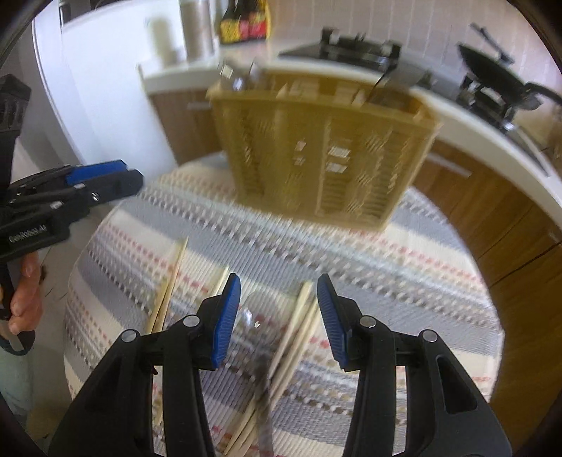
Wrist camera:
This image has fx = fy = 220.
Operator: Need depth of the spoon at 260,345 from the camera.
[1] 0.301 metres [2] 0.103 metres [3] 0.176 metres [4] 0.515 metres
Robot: 3
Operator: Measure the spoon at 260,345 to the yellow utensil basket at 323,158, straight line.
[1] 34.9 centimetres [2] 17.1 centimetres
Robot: 2
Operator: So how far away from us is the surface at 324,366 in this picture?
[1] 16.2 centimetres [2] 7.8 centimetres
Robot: 1
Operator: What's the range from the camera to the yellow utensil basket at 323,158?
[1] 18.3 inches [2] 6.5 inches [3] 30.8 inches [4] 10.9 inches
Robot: 2
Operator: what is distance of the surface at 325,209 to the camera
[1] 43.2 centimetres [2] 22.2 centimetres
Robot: 2
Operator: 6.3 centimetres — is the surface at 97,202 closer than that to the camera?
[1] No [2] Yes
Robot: 1
